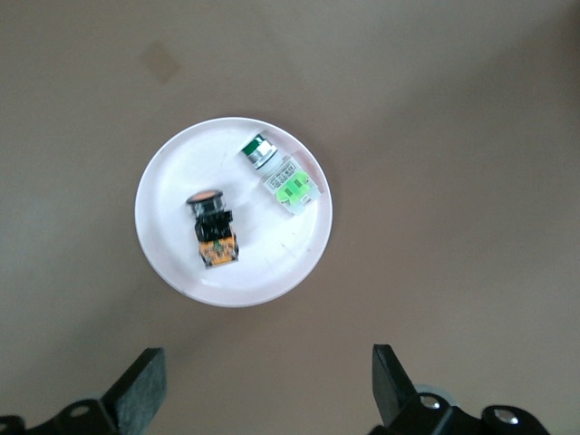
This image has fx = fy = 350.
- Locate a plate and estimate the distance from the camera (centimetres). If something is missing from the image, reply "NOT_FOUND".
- (263, 263), 37 cm
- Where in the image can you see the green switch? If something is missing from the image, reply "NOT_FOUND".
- (279, 174)
